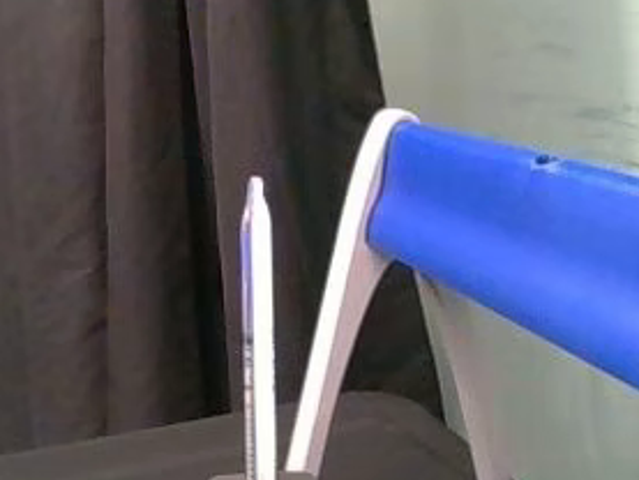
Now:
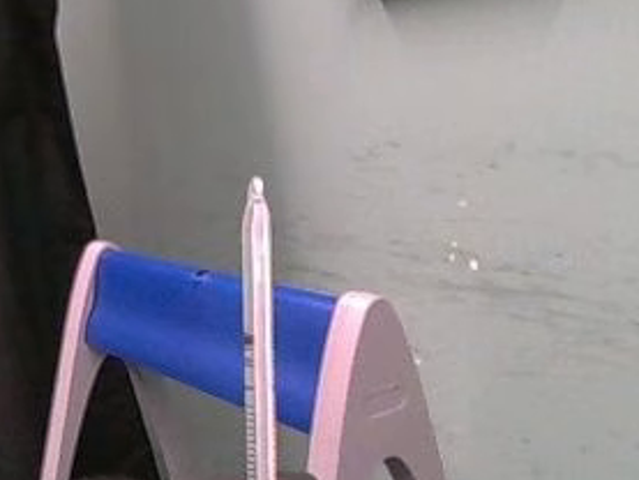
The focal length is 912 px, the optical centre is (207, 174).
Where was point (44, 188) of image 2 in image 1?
[328, 52]
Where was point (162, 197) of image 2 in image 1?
[467, 70]
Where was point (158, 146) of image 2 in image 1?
[465, 9]
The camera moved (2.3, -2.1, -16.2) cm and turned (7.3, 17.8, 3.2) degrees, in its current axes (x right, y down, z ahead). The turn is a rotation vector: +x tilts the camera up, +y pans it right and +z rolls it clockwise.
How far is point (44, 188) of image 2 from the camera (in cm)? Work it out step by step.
Match in image 1: (328, 52)
Lens distortion: small
Without the rotation = (328, 52) rotated by (-7.3, -17.8, -3.2) degrees = (38, 171)
Disparity in y = 171 - 188 = -17 px
Pixels from centre = 171 - 174 = -3 px
Depth = (focal length * move down - pixels from centre * move ahead) / disparity = (912 * (-2.1) - (-3) * (-16.2)) / (-17) = (-1915.2 - 48.6) / (-17) = -1963.8 / (-17) = 115.5 cm
